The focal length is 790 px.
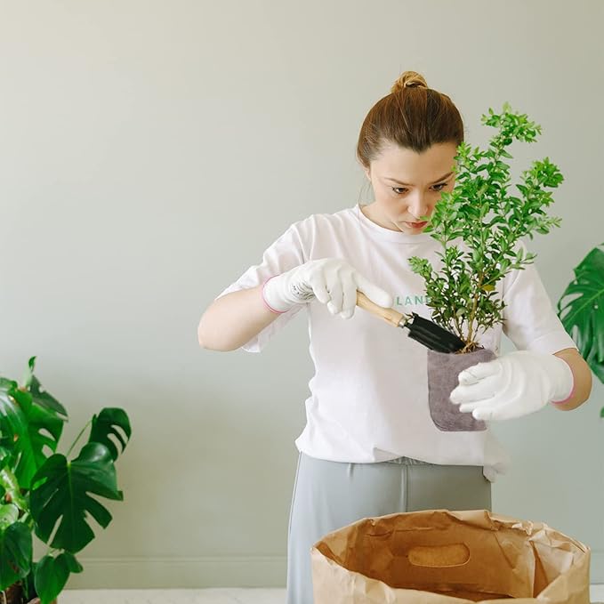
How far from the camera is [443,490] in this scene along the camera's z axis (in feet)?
4.25

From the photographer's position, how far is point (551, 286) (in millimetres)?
2402

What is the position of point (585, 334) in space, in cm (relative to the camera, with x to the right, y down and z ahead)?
(76, 9, 212)

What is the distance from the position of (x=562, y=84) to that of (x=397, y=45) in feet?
1.65

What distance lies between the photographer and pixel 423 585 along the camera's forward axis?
1.11 meters

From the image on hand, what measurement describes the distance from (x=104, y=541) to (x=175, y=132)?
4.27 feet

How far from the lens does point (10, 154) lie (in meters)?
2.39

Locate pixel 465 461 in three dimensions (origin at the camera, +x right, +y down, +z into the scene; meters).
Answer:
(0.27, 0.26, 1.29)

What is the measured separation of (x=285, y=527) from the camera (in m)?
2.50

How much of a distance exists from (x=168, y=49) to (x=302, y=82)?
411mm

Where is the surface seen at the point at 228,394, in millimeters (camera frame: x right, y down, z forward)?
(-230, 288, 2465)

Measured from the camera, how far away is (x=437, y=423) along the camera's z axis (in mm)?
1082

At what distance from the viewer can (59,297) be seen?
8.01 ft

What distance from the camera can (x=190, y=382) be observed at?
2461 millimetres

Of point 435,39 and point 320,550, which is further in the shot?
point 435,39

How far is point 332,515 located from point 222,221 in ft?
4.13

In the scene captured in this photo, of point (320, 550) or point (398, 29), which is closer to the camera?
point (320, 550)

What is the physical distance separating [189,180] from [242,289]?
112 cm

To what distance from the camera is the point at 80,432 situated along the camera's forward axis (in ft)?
8.02

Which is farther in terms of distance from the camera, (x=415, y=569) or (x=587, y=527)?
(x=587, y=527)

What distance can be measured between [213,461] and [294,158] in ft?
3.20
